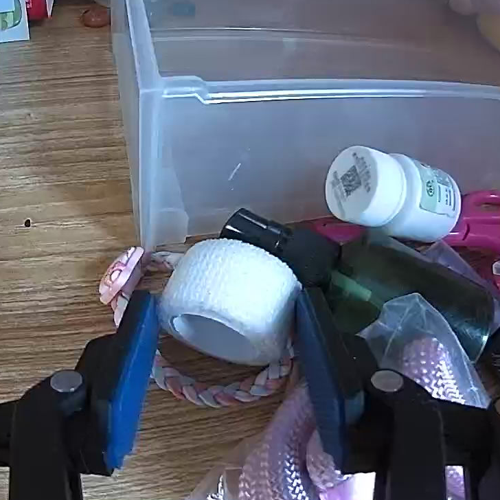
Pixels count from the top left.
The white bandage roll at 229,295 less wide than 0.8 inches? Answer yes or no.
No
nearer the camera? the white bandage roll at 229,295 or the white pill bottle at 401,196
The white bandage roll
